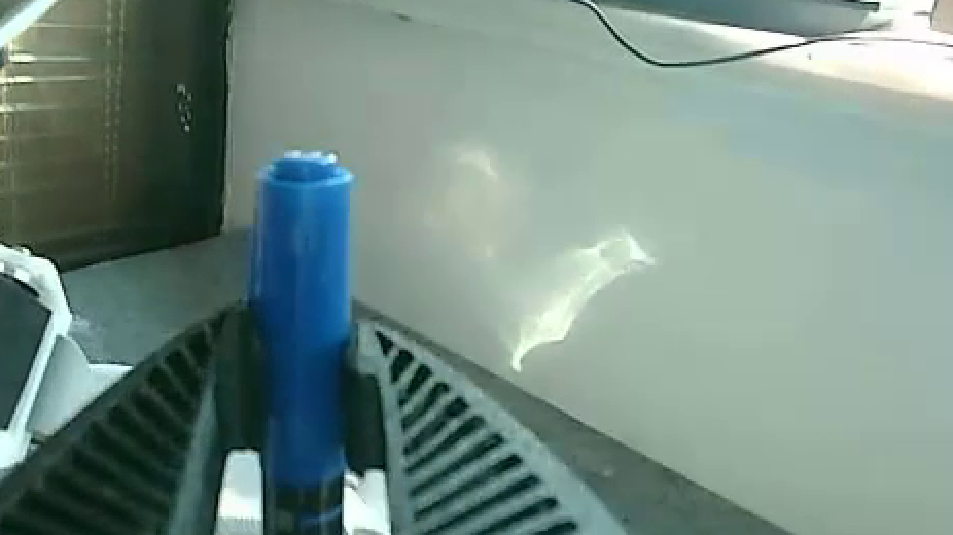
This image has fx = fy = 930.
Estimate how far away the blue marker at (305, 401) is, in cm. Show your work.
Real size ~ 1.1 cm
Edge pixels: (265, 401), (345, 402)
Size in the image = sqrt((345 - 265)**2 + (402 - 401)**2) = 80 px
Distance from the camera = focal length * real size / size in the image = 930 * 1.1 / 80 = 12.8 cm
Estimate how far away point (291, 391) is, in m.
0.121
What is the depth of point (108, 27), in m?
0.791
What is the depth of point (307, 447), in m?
0.122
